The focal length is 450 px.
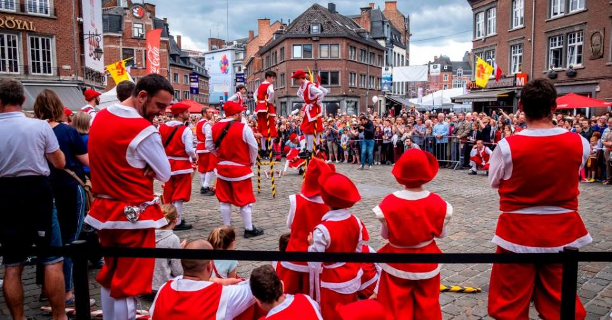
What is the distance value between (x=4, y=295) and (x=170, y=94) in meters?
2.30

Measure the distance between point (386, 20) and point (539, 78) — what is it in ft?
213

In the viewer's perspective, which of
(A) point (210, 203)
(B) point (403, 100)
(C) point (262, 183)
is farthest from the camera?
(B) point (403, 100)

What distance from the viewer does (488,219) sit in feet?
26.9

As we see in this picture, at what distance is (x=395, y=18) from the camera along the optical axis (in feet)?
242

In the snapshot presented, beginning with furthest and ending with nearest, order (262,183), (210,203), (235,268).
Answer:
(262,183)
(210,203)
(235,268)

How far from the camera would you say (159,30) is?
2886cm

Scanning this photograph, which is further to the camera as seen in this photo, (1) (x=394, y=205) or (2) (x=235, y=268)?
(2) (x=235, y=268)

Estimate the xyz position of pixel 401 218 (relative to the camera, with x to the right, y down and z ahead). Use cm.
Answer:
(69, 42, 323)

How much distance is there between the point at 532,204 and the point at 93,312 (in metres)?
4.05

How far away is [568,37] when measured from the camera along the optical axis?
27188 millimetres

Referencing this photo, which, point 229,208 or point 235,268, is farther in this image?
point 229,208

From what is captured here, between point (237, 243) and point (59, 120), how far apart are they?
305 cm

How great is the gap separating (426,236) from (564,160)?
1110 millimetres

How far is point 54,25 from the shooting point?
97.1 ft

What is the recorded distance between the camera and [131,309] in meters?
3.34

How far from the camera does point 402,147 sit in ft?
59.1

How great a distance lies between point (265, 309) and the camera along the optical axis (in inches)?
119

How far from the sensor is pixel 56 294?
156 inches

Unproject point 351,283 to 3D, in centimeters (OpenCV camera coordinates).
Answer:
(37, 99, 358)

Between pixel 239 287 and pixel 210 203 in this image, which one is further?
pixel 210 203

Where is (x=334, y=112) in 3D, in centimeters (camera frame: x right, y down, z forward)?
(322, -543, 5072)

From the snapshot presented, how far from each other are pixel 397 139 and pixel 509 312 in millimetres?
14852
